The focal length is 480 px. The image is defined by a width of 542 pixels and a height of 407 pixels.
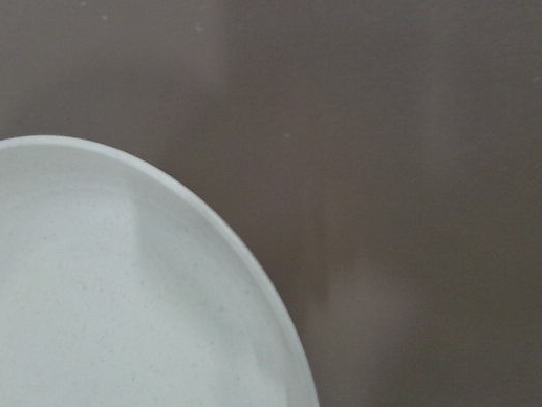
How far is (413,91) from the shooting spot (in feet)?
0.620

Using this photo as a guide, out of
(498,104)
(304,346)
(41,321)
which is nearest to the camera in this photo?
(498,104)

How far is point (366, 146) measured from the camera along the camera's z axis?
0.199 metres

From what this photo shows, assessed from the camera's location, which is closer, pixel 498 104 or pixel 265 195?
pixel 498 104

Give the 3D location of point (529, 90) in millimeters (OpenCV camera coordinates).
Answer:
(95, -41, 175)

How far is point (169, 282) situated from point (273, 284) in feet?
0.183

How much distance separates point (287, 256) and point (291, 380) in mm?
58

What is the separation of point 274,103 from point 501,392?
0.492 ft

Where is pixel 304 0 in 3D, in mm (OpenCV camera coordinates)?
(14, -84, 198)

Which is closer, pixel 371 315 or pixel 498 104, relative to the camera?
pixel 498 104

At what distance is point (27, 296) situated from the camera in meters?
0.200

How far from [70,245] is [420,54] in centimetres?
15.6

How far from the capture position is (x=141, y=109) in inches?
9.19

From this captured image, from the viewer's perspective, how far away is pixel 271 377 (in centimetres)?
17.7

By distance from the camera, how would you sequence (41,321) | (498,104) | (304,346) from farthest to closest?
(304,346), (41,321), (498,104)

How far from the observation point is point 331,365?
0.717 ft

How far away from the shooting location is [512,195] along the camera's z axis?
183 millimetres

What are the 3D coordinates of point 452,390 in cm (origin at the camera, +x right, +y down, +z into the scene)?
(7.5, 7.7, 20.2)

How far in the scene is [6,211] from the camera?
7.59 inches

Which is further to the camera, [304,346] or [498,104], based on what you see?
[304,346]

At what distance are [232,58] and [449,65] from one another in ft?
0.300

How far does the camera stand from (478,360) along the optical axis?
0.196 meters

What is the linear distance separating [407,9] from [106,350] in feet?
0.582
